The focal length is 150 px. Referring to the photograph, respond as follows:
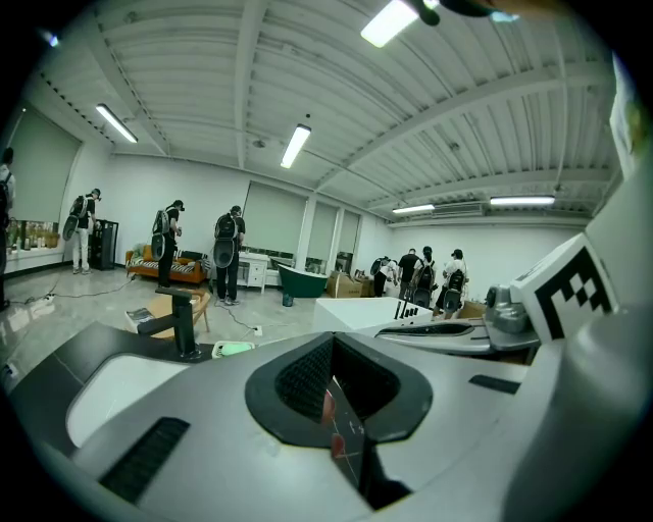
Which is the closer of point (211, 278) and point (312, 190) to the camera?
point (211, 278)

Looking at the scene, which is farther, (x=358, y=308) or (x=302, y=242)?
(x=302, y=242)

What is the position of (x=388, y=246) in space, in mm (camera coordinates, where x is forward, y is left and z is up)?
(5270, -2090, 452)

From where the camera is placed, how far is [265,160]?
2.838m

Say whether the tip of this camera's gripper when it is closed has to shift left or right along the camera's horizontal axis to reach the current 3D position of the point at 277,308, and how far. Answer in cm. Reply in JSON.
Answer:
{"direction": "left", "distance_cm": 90.2}

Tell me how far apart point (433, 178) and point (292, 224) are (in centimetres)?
334.8

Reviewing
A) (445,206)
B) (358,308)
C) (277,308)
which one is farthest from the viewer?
(445,206)

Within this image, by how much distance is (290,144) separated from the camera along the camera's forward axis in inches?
70.86

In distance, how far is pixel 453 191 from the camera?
229.0 cm

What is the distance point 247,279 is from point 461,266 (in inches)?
160.69

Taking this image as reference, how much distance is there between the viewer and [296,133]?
1.570 meters

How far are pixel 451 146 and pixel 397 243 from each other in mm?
3744

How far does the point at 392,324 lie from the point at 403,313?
0.216 meters

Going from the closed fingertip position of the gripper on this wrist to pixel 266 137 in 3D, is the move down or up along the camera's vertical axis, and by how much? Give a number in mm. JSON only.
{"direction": "up", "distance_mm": 2029}

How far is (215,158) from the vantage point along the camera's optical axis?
8.329 feet

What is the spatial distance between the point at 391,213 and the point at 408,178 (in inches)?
87.19

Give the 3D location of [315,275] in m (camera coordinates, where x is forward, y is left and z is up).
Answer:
(3.433, 0.305, -0.381)

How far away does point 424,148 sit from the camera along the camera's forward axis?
1737mm

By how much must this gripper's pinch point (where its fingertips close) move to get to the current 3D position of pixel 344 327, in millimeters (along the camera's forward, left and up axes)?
(1062, -112, -501)

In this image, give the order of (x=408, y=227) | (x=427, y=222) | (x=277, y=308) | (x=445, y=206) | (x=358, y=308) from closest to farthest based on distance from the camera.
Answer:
(x=358, y=308) < (x=277, y=308) < (x=445, y=206) < (x=427, y=222) < (x=408, y=227)

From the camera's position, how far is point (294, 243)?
3.996 metres

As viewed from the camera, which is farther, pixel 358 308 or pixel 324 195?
pixel 324 195

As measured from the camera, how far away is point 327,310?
143.1 centimetres

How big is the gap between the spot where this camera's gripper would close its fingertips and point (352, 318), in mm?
1282

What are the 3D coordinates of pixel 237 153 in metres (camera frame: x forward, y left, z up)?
(2.546, 1.908, 2.191)

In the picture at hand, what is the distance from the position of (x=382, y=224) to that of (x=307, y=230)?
2.633 m

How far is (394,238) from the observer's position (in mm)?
5185
